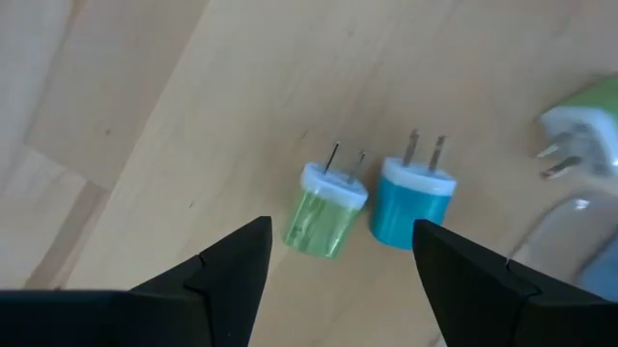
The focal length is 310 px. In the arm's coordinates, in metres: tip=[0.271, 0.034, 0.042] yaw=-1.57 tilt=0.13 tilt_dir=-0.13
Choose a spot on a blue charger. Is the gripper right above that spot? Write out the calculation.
Blue charger: at (413, 204)
Where the gripper would land: (335, 209)
Error right in the picture ≈ 0.033 m
Error up in the picture ≈ 0.002 m
Picture right, in the arm's axes = (cos(yaw), sin(yaw)) = (cos(-1.57), sin(-1.57)) = (0.001, -1.000)
Picture up, in the arm's axes = (-sin(yaw), cos(yaw)) = (1.000, 0.001)
Move = error right · picture right + error up · picture up = 0.033 · (0.001, -1.000) + 0.002 · (1.000, 0.001) = (0.002, -0.033) m
Goal = tip + move = (0.271, 0.034) + (0.002, -0.033) = (0.273, 0.001) m
Distance to move = √(0.002² + (-0.033)²) = 0.033 m
Lined up (within 0.02 m)? 0.033 ≥ 0.02, so no
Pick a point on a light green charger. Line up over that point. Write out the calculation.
Light green charger: at (323, 214)
Where the gripper would land: (335, 209)
Error right in the picture ≈ -0.005 m
Error up in the picture ≈ -0.002 m
Picture right, in the arm's axes = (cos(yaw), sin(yaw)) = (cos(-1.57), sin(-1.57)) = (0.001, -1.000)
Picture up, in the arm's axes = (-sin(yaw), cos(yaw)) = (1.000, 0.001)
Move = error right · picture right + error up · picture up = -0.005 · (0.001, -1.000) + (-0.002) · (1.000, 0.001) = (-0.002, 0.005) m
Goal = tip + move = (0.271, 0.034) + (-0.002, 0.005) = (0.269, 0.039) m
Distance to move = √((-0.002)² + 0.005²) = 0.005 m
Lined up to begin with (within 0.02 m)? 0.005 < 0.02, so yes
